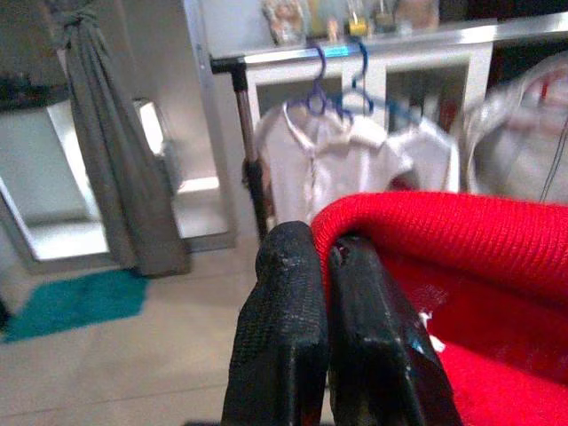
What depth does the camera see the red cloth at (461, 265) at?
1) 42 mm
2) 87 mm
2

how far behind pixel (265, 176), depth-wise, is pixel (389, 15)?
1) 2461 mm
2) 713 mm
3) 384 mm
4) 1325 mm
3

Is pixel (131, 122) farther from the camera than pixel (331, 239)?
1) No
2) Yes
2

